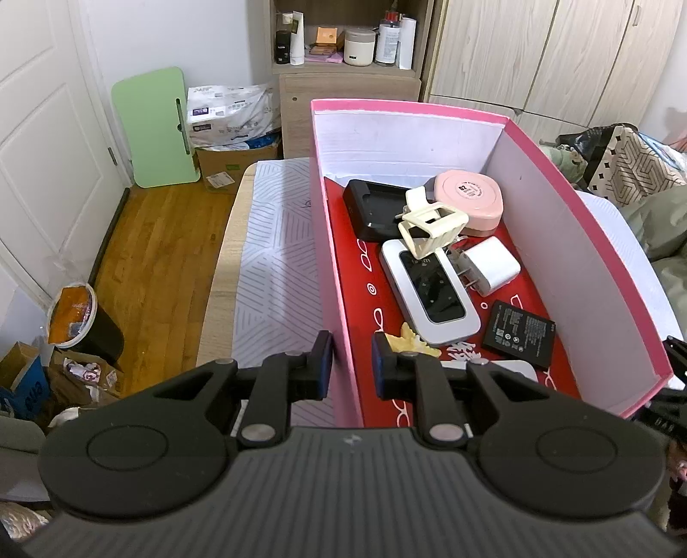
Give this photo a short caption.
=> Pink-rimmed box of small gadgets
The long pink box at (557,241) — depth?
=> The depth is 23.9 cm.
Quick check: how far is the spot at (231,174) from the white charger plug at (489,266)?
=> It's about 123.5 cm.
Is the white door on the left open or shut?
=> The white door on the left appears to be shut.
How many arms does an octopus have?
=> An octopus has eight arms.
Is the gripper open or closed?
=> The gripper is open, with a gap between its two black fingers.
